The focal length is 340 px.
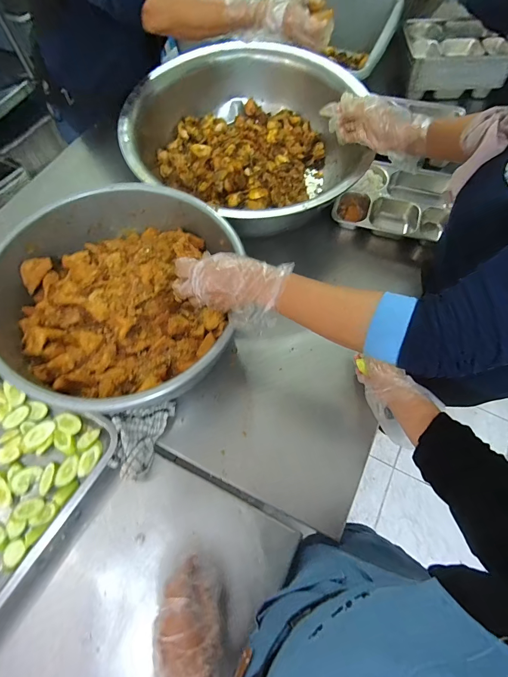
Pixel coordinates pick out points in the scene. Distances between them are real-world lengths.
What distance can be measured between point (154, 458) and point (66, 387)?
190mm

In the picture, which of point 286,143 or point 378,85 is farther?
point 378,85

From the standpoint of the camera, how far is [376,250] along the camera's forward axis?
2.721ft

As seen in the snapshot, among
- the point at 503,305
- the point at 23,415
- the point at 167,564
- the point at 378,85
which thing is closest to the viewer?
the point at 503,305

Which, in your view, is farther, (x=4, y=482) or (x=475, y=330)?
(x=4, y=482)

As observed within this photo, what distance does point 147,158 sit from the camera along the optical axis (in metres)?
0.75

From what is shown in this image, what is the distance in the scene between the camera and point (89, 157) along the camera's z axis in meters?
1.00

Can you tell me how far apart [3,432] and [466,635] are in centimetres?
70.4

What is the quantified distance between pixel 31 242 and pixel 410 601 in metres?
0.78

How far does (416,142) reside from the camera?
0.63 meters

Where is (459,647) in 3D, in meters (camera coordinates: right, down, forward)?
(0.121, 0.183, 0.199)

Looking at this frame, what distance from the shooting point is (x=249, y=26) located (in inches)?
26.45

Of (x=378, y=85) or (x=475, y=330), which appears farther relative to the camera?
(x=378, y=85)

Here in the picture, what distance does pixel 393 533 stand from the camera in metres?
1.27

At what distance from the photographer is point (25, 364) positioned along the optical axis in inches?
21.29

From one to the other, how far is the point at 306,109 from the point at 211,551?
1057 millimetres

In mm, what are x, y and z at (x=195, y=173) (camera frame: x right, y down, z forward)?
(-139, -394, 803)

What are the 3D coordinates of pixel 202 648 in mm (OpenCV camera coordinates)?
(-62, 378, 411)

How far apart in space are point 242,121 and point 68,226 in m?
0.56

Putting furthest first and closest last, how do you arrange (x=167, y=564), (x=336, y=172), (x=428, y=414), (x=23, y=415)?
(x=336, y=172) > (x=23, y=415) > (x=167, y=564) > (x=428, y=414)

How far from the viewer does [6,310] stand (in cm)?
59.1

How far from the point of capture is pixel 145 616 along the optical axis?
20.05 inches

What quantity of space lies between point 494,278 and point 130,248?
60.5 cm
